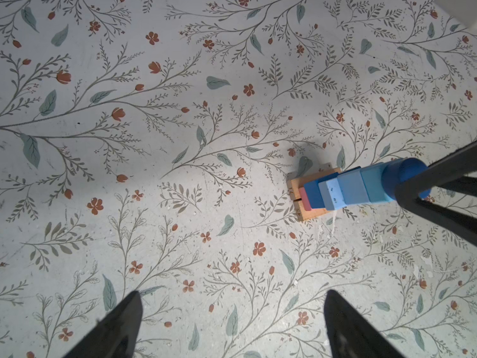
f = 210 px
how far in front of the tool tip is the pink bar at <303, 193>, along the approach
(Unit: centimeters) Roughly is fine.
17
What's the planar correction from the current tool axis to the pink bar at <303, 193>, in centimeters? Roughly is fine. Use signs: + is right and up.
9, -4
